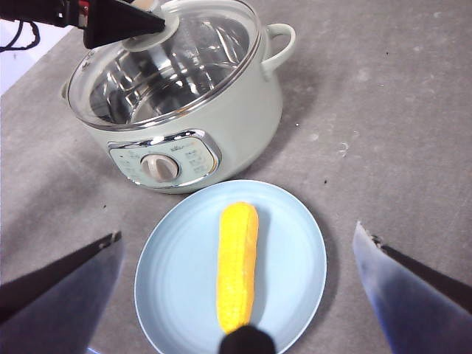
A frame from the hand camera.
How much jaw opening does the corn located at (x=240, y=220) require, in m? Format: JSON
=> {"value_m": 0.035}
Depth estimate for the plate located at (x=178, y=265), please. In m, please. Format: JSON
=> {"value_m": 0.371}
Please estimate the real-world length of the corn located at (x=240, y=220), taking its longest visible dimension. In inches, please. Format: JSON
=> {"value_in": 4.9}
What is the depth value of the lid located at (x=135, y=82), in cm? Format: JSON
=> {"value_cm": 47.8}
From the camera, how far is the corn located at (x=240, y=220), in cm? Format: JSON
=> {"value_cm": 34.2}
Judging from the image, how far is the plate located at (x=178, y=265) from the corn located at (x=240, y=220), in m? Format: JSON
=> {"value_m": 0.092}
